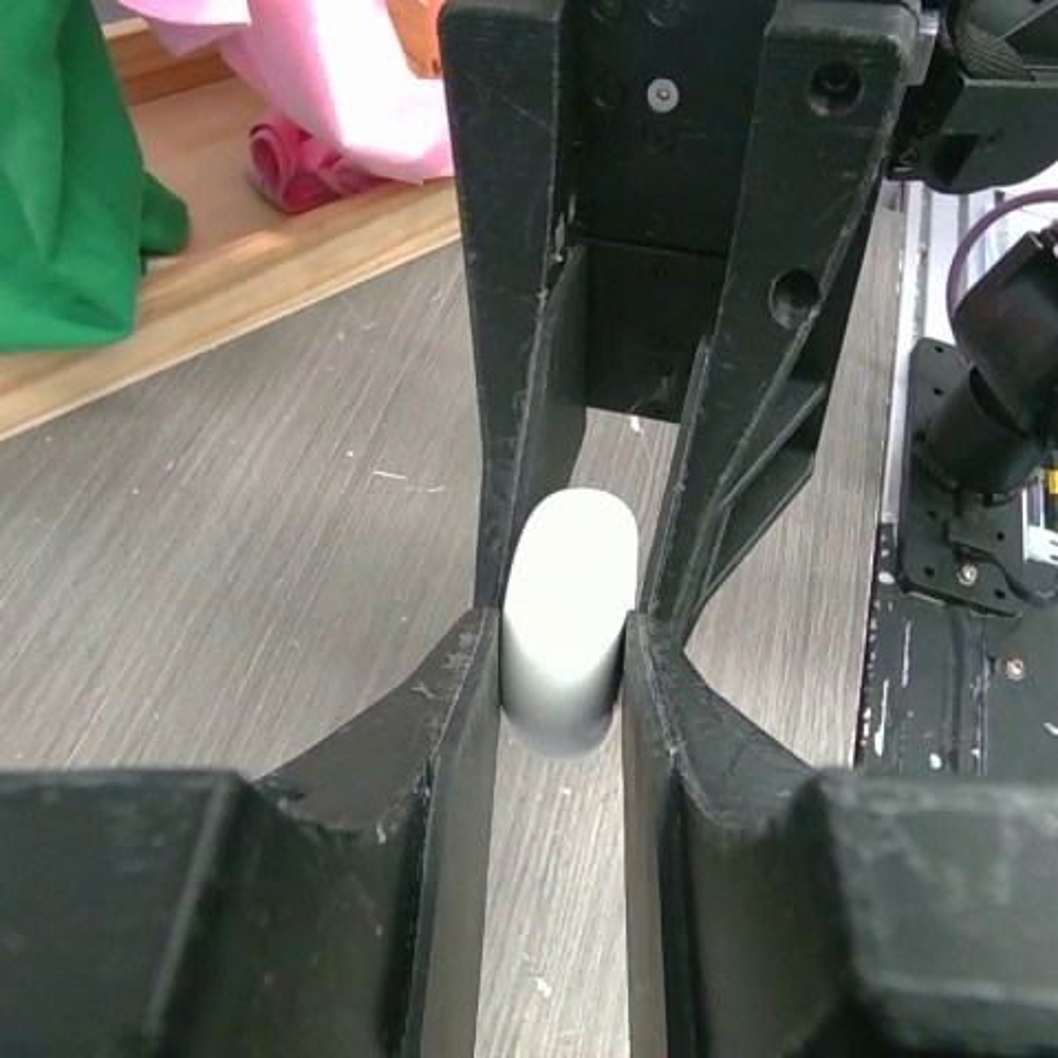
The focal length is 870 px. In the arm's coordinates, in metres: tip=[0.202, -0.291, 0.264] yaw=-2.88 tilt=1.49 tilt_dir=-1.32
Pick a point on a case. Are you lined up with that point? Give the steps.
Case: at (569, 605)
Where the gripper would land if it went straight down: (551, 630)
Gap right in the picture ≈ 0.001 m
Gap up in the picture ≈ -0.004 m
Picture right, in the arm's axes = (cos(yaw), sin(yaw)) = (cos(-2.88), sin(-2.88)) = (-0.966, -0.259)
Picture up, in the arm's axes = (-sin(yaw), cos(yaw)) = (0.259, -0.966)
Move = gap right × picture right + gap up × picture up = 0.001 × (-0.966, -0.259) + (-0.004) × (0.259, -0.966) = (-0.002, 0.004) m
Target = tip + move = (0.202, -0.291) + (-0.002, 0.004) = (0.200, -0.287) m
Length of the move = √((-0.002)² + 0.004²) = 0.004 m
Lined up (within 0.02 m)? 0.004 < 0.02, so yes
